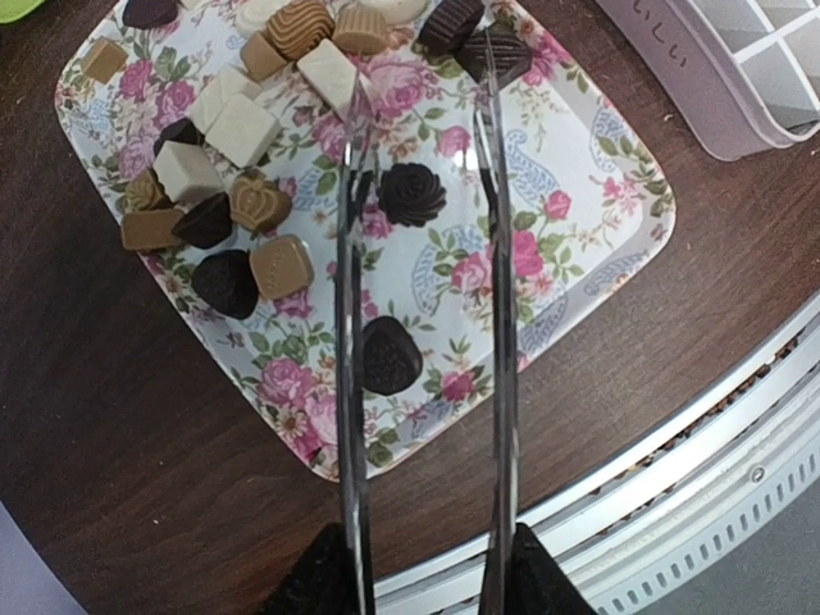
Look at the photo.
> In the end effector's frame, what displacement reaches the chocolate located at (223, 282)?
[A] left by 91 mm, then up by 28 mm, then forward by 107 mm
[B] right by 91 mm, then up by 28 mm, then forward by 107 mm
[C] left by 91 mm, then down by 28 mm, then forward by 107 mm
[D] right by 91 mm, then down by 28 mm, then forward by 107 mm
[A]
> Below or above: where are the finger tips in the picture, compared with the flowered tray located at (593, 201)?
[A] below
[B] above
[A]
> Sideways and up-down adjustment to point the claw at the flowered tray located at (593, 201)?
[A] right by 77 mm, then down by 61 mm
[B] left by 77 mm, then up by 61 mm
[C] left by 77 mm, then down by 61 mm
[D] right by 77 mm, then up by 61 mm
[D]
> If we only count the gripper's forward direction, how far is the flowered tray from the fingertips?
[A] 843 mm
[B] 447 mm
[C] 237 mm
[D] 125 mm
[D]
